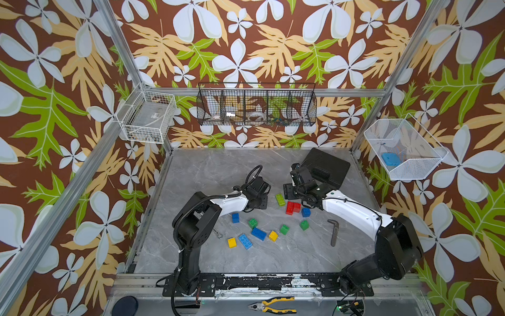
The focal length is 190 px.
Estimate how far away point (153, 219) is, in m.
0.947
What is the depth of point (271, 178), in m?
1.096
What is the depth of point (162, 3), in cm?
70.1
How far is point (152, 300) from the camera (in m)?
0.730
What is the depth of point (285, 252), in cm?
84.2
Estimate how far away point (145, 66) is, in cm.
87.3
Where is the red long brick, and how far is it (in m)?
(292, 207), 0.949 m
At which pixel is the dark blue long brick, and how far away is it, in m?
(261, 235), 0.877 m
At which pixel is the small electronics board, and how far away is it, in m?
(354, 306), 0.733 m
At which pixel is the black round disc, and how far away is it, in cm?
(126, 306), 69.5 cm
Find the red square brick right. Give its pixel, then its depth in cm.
(296, 207), 93.9 cm
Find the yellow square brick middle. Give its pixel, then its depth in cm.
(273, 236), 86.5 cm
